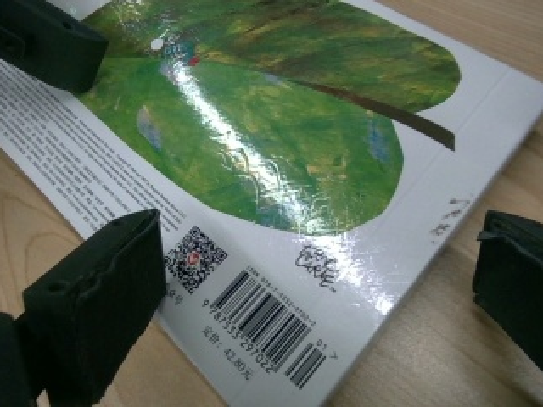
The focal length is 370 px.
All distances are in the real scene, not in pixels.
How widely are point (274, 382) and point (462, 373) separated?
0.051 metres

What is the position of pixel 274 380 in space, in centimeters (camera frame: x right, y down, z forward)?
(0.1, 3.7, 7.6)

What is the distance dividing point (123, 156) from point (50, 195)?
0.094 feet

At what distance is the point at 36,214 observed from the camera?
145mm

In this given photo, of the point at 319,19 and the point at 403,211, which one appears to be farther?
the point at 319,19

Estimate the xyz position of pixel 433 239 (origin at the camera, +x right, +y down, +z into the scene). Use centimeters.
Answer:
(3.7, 0.8, 8.2)

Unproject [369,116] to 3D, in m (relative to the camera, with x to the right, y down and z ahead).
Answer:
(0.026, -0.023, 0.096)

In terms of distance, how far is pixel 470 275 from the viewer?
0.103 meters

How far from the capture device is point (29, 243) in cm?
13.9

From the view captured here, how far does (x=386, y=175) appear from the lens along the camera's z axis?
0.292 feet

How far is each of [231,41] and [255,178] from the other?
53mm

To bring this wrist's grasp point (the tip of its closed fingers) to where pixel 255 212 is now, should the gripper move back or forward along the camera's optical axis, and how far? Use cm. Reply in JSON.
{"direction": "back", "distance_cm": 2.0}

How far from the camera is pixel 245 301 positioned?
8.4cm

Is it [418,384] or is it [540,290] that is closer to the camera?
[540,290]

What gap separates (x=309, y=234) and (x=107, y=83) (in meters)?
0.086

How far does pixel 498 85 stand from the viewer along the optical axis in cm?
9.7

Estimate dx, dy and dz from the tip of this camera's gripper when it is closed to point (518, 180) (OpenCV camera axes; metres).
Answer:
(0.065, -0.014, 0.002)

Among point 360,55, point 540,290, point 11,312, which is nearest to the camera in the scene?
point 540,290

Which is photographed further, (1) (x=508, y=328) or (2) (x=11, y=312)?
(2) (x=11, y=312)

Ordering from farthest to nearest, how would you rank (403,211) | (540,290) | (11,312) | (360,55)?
(11,312), (360,55), (403,211), (540,290)

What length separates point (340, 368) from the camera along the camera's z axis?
0.075m

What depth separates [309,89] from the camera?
10.3cm

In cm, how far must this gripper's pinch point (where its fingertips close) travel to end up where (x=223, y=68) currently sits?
5.6

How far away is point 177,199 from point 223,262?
22 millimetres

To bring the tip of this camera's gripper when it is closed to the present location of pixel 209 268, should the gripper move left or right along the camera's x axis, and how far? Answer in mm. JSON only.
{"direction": "left", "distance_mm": 28}

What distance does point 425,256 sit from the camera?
0.266 feet

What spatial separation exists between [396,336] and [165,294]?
62mm
